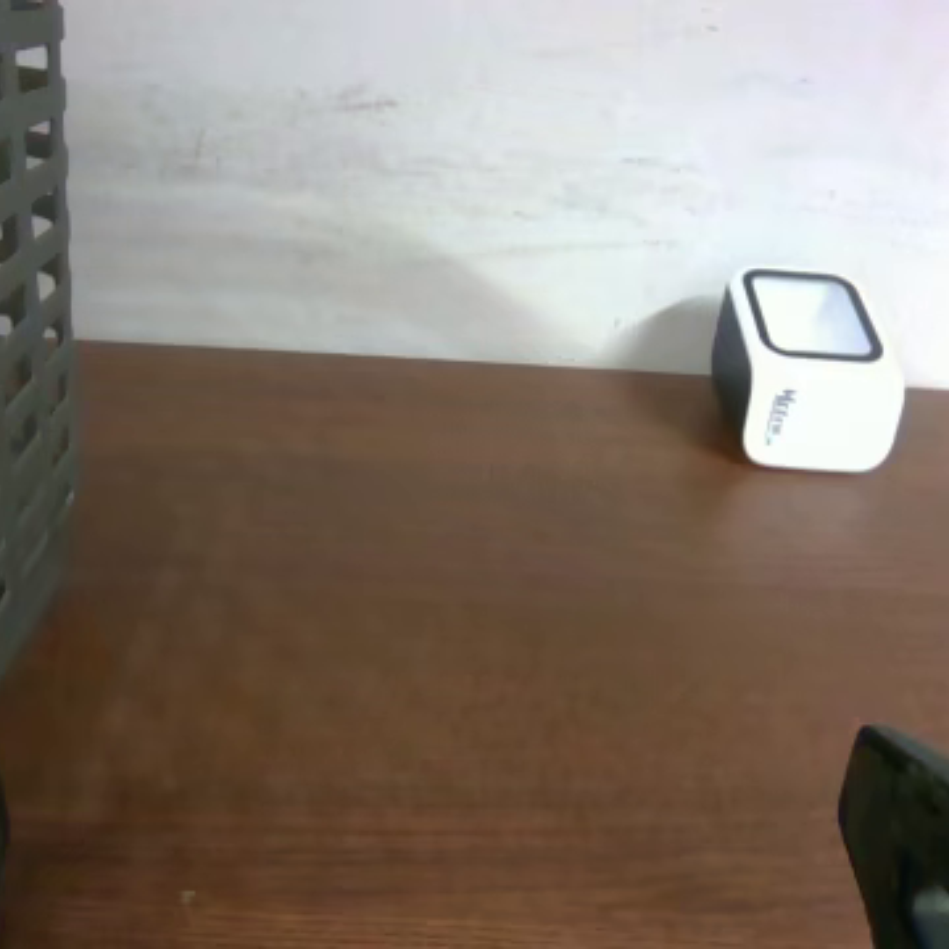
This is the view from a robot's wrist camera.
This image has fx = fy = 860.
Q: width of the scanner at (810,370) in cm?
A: 11.1 centimeters
